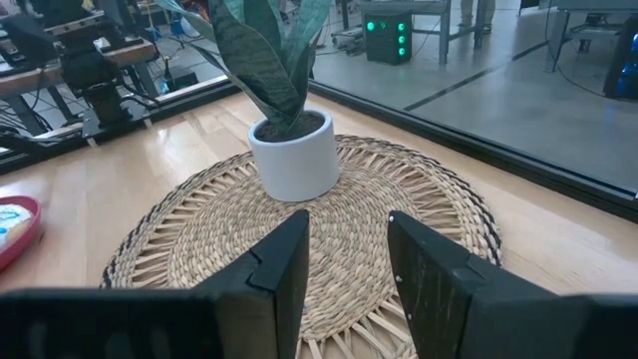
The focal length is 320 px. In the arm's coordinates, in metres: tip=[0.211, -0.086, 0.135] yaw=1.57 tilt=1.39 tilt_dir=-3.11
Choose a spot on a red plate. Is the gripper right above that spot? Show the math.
Red plate: pixel (12, 249)
Going straight down, the gripper lands: below the image
Gap right in the image ~ -0.379 m
Gap up in the image ~ 0.176 m
Image right, in the arm's axes = (cos(yaw), sin(yaw)) = (cos(1.57), sin(1.57)) = (0.001, 1.000)
Image up, in the arm's axes = (-sin(yaw), cos(yaw)) = (-1.000, 0.001)
Move = gap right * image right + gap up * image up = -0.379 * (0.001, 1.000) + 0.176 * (-1.000, 0.001) = (-0.176, -0.379) m
Target = tip + move = (0.211, -0.086) + (-0.176, -0.379) = (0.035, -0.465) m
Distance to move = sqrt((-0.176)**2 + (-0.379)**2) = 0.418 m
Lined up (within 0.02 m)? 0.418 >= 0.02, so no
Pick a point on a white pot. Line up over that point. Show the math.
White pot: pixel (297, 163)
Going straight down, the gripper lands: below the image
Gap right in the image ~ -0.048 m
Gap up in the image ~ 0.214 m
Image right, in the arm's axes = (cos(yaw), sin(yaw)) = (cos(1.57), sin(1.57)) = (0.001, 1.000)
Image up, in the arm's axes = (-sin(yaw), cos(yaw)) = (-1.000, 0.001)
Move = gap right * image right + gap up * image up = -0.048 * (0.001, 1.000) + 0.214 * (-1.000, 0.001) = (-0.214, -0.048) m
Target = tip + move = (0.211, -0.086) + (-0.214, -0.048) = (-0.003, -0.134) m
Distance to move = sqrt((-0.214)**2 + (-0.048)**2) = 0.219 m
Lined up already (within 0.02 m)? 0.219 >= 0.02, so no
